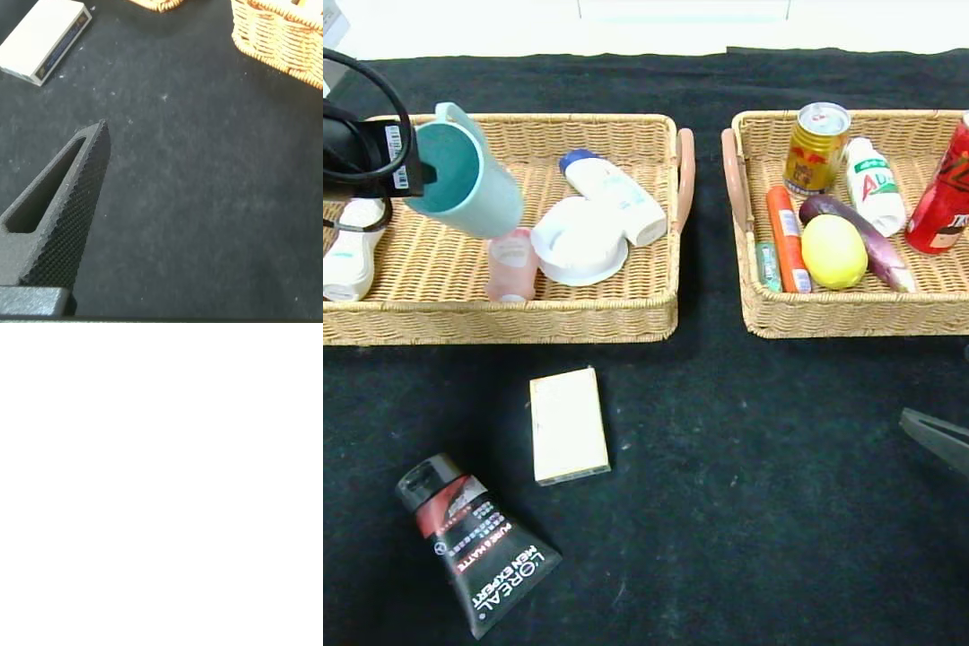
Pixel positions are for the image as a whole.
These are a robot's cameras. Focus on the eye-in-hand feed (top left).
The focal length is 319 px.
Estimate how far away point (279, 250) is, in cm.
21.1
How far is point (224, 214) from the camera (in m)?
0.228
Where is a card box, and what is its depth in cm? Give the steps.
Pixel: (43, 36)
Opposite edges: (13, 75), (71, 0)
Span in pixels = √((71 - 13)² + (75 - 0)²) = 95 px
True span ≈ 9.7 cm
Depth = focal length × true span / span in pixels = 319 × 9.7 / 95 = 32.6 cm
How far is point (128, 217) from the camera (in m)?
0.240
